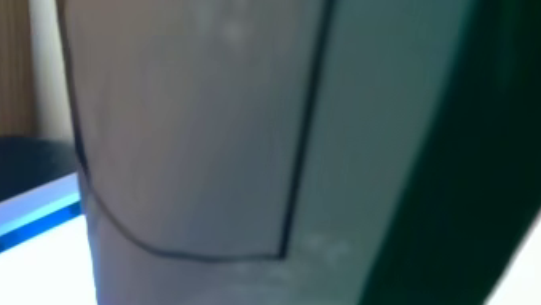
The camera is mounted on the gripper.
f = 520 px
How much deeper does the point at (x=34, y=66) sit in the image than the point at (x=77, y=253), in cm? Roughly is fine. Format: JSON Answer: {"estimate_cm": 8}
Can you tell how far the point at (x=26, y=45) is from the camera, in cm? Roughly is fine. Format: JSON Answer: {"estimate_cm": 24}
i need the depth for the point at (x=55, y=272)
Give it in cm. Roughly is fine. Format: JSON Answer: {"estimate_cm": 17}
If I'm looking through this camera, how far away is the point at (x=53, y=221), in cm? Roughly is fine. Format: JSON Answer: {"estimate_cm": 16}
